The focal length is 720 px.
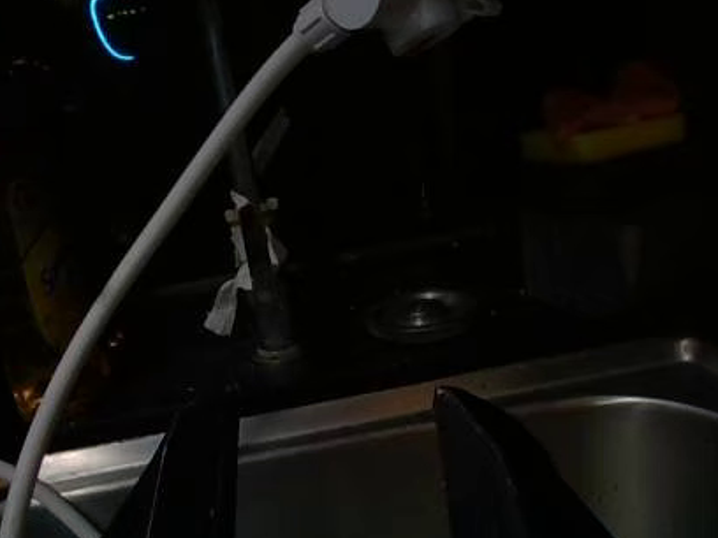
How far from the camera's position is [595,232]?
477 mm

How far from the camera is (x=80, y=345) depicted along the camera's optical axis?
0.346 metres

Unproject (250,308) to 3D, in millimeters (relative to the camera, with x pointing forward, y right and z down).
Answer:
(470, -72, 27)

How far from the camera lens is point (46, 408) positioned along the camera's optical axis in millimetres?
337

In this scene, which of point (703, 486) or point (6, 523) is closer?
point (6, 523)

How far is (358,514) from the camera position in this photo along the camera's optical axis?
17.67 inches

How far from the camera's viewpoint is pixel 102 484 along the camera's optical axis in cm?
43.2

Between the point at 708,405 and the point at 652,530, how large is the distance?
0.083 metres

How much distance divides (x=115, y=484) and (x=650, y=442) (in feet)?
1.065

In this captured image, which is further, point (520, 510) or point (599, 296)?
point (599, 296)

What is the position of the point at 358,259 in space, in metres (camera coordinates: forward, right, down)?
(0.551, -0.002, -0.007)

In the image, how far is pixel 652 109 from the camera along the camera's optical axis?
18.30 inches

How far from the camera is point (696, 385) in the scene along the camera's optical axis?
44.4 centimetres

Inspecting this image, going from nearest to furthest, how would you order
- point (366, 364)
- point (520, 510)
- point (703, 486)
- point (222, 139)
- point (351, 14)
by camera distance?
point (520, 510)
point (351, 14)
point (222, 139)
point (703, 486)
point (366, 364)

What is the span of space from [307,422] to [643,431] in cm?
20.0

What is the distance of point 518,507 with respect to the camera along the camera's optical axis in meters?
0.078

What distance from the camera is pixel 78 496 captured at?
1.408 feet

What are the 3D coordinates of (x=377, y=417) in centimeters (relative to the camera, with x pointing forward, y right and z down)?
(45.0, 1.1, 9.4)

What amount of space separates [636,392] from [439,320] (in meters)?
0.131

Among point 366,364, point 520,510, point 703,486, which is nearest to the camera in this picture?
point 520,510

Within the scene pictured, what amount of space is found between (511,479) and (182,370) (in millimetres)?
449

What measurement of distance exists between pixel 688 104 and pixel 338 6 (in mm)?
278

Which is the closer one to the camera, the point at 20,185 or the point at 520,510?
the point at 520,510
